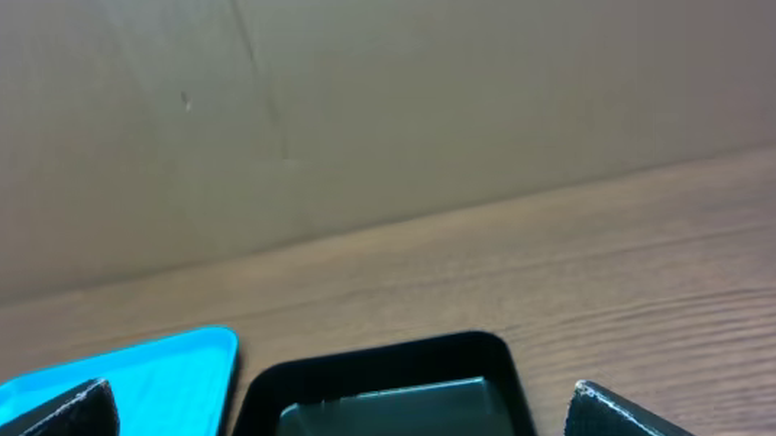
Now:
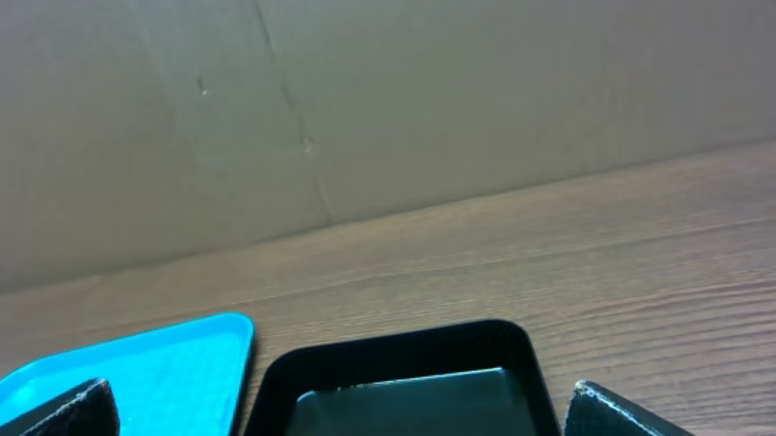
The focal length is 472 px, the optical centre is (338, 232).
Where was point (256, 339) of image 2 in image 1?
[241, 353]
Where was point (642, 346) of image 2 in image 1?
[619, 355]
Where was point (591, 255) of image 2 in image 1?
[570, 266]
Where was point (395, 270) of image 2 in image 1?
[380, 282]
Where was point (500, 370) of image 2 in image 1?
[481, 380]
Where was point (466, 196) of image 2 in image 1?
[450, 208]
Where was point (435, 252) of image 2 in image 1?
[418, 264]
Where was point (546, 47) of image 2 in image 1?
[524, 62]
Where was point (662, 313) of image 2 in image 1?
[639, 322]
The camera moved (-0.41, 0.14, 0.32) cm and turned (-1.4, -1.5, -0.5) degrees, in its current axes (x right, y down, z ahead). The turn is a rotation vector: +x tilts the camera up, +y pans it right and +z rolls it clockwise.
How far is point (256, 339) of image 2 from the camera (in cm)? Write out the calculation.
In image 1: (241, 353)
Lens distortion: small
With the camera's turn undone = (241, 353) rotated by (1.4, 1.5, 0.5) degrees = (253, 339)
Parallax in x = 253 - 256 = -3 px, too small to triangulate
Depth: about 46.6 cm
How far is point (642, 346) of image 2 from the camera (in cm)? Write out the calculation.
In image 1: (619, 355)
Lens distortion: small
With the camera's turn undone = (619, 355) rotated by (1.4, 1.5, 0.5) degrees = (633, 347)
Parallax in x = 633 - 642 = -9 px, too small to triangulate
Depth: about 32.2 cm
